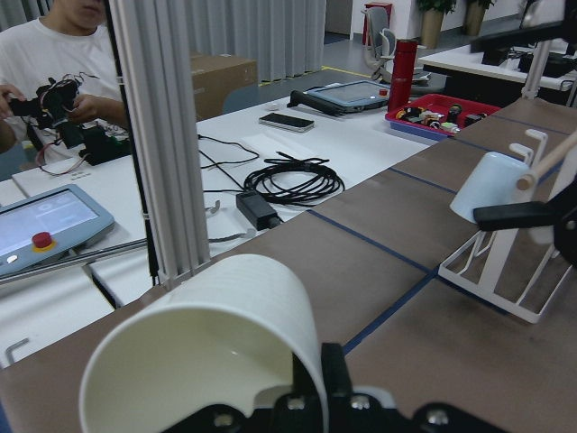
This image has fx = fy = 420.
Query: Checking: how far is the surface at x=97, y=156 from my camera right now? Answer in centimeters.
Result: 106.3
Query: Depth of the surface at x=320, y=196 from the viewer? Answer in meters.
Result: 0.909
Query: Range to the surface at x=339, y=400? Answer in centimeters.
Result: 11.8
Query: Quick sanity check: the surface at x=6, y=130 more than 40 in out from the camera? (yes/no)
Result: yes
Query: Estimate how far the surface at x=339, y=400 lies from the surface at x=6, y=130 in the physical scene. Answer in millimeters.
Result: 1405
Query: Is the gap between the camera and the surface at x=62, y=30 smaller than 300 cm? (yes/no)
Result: yes
